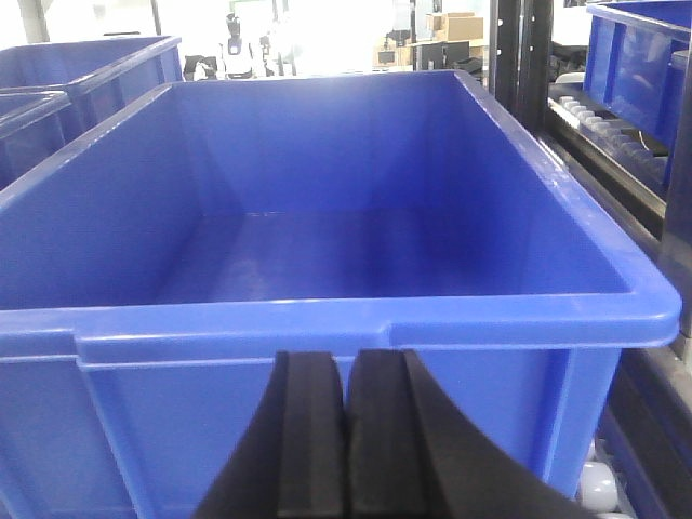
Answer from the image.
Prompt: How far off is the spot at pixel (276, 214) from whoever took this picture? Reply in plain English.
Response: In this image, the depth of the spot at pixel (276, 214) is roughly 66.6 cm.

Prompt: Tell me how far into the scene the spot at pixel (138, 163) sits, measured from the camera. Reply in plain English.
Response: From the viewpoint of this photo, the spot at pixel (138, 163) is 49.6 cm away.

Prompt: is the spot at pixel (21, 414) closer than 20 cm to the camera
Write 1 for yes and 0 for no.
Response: 0

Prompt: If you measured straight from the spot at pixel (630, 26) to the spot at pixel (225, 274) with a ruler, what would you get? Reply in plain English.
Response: The segment joining the spot at pixel (630, 26) and the spot at pixel (225, 274) has a length of 76.7 cm.

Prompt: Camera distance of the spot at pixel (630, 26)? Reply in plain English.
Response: The distance from the camera to the spot at pixel (630, 26) is 87.0 cm.

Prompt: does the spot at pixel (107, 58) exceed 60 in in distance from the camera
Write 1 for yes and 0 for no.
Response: 0

